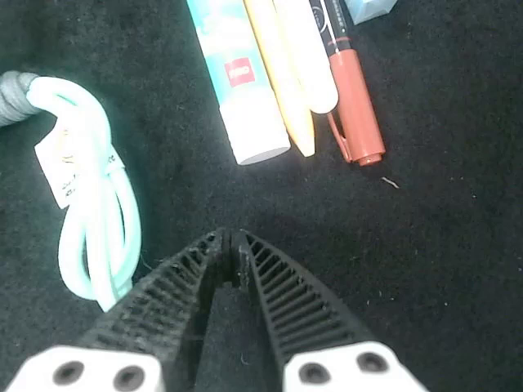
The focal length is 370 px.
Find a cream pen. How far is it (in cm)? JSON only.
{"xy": [306, 57], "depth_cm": 13.6}
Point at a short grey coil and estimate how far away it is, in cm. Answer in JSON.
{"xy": [12, 93], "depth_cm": 14.1}
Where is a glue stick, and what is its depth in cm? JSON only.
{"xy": [238, 82], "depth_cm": 13.0}
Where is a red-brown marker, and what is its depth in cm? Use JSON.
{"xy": [351, 98], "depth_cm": 13.5}
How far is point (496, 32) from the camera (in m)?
0.147
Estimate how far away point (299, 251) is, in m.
0.144
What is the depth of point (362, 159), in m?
0.139
